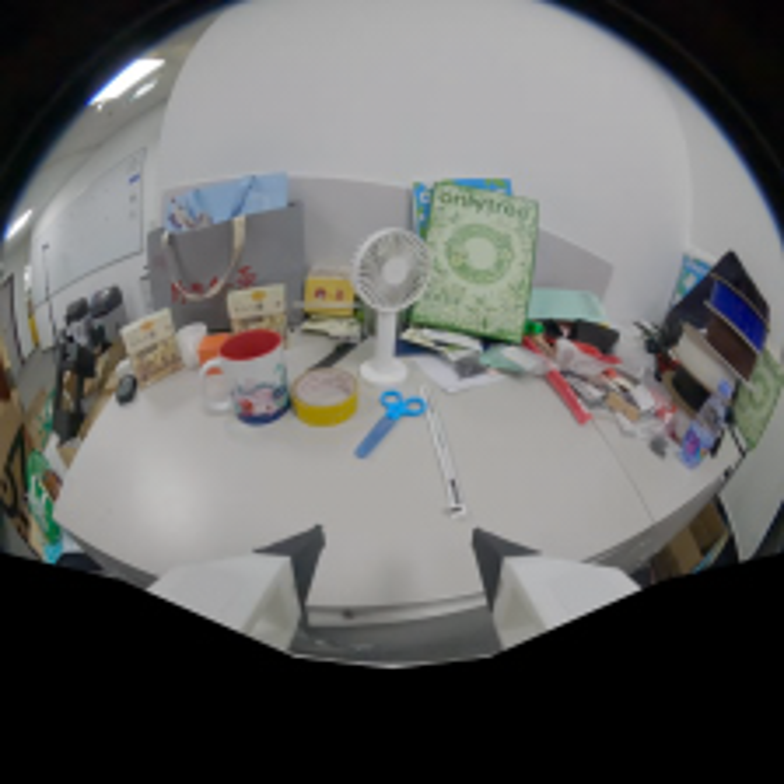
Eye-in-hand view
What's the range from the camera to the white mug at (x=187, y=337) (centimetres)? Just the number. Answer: 41.5
